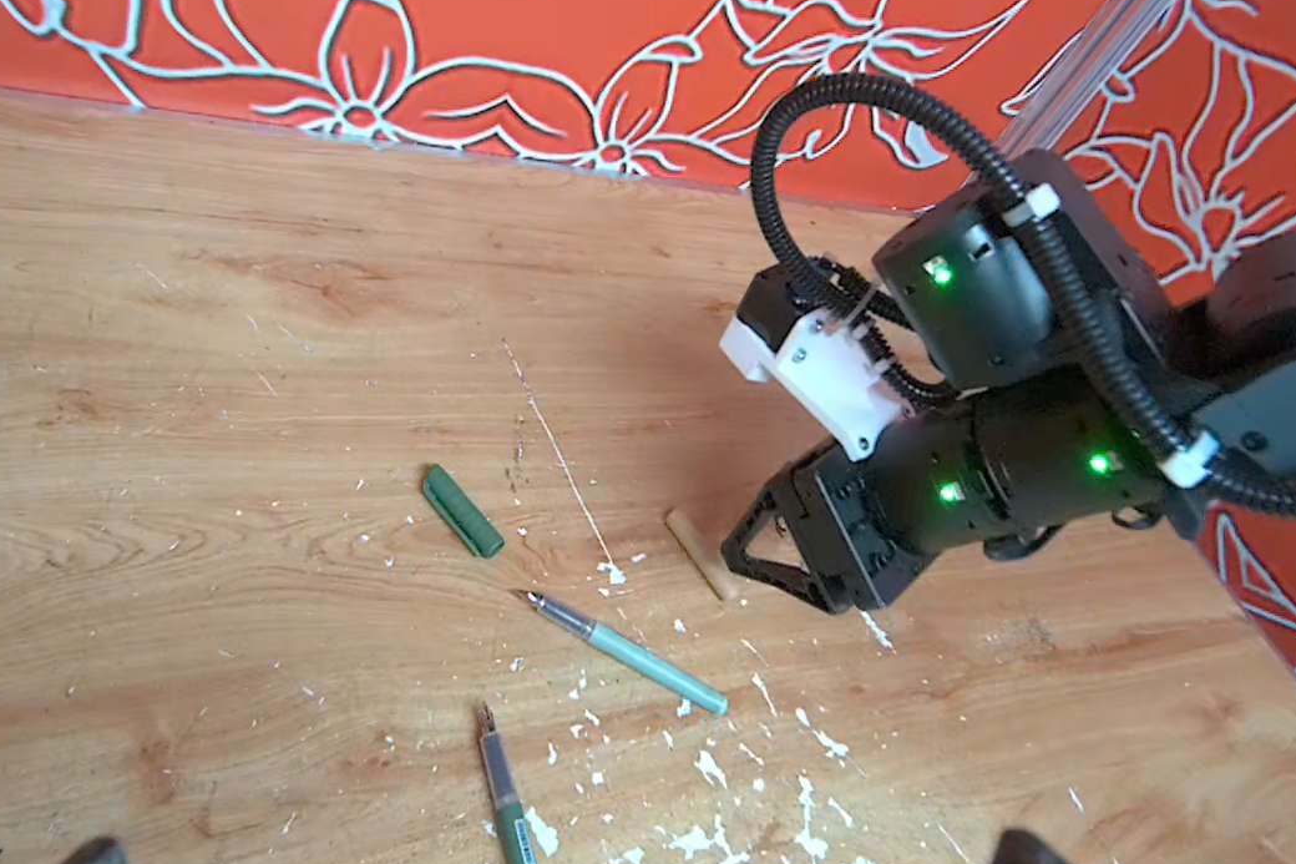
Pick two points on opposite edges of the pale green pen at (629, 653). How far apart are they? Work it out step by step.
Real size ≈ 12.2 cm
Endpoints: (521, 591), (726, 710)
Apparent size = √((726 - 521)² + (710 - 591)²) = 237 px
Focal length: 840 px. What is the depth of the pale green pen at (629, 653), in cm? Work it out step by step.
Distance = focal length · real size / apparent size = 840 · 12.2 / 237 = 43.2 cm
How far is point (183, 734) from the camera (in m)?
0.348
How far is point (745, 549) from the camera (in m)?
0.502
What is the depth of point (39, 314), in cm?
45.1
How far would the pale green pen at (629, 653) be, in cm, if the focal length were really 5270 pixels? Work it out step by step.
Distance = focal length · real size / apparent size = 5270 · 12.2 / 237 = 271.3 cm
